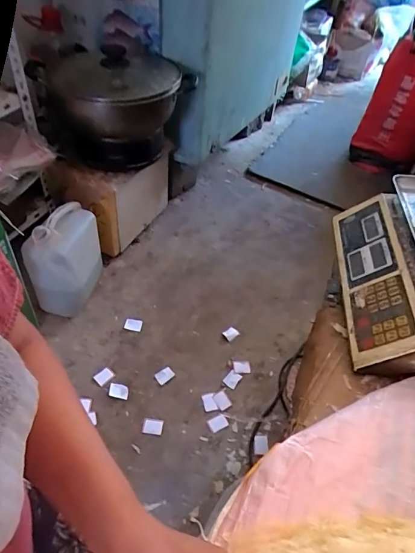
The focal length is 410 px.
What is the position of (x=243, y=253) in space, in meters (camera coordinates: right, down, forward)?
(0.118, -0.076, 1.334)

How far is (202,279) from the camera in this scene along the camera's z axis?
129.7 centimetres

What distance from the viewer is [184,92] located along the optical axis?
1138mm

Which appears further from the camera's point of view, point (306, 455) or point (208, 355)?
point (208, 355)

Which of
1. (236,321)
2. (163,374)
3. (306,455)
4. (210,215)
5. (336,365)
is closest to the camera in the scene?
(306,455)

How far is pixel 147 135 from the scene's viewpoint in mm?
1090

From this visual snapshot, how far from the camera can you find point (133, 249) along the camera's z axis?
4.400 ft

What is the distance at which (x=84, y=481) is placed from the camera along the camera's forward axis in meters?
0.31

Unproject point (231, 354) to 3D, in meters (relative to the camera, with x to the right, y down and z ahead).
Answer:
(0.066, 0.210, 1.091)

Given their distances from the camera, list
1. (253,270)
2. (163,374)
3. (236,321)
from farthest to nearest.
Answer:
(253,270), (236,321), (163,374)

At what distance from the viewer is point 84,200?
1.14 metres

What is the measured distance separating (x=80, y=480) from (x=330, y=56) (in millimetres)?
2758

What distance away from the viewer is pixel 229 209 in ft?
4.98

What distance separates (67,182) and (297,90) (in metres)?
1.56

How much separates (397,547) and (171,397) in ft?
2.35

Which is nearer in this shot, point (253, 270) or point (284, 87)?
point (253, 270)

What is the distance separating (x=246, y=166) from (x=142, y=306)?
2.912 feet

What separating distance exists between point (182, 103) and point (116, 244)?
17.91 inches

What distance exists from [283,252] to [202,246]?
26.9cm

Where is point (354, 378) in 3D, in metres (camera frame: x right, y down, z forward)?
(0.195, 0.135, 0.537)

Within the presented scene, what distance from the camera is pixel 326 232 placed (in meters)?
1.44

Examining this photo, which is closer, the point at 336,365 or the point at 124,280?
the point at 336,365

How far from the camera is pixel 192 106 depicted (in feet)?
3.83
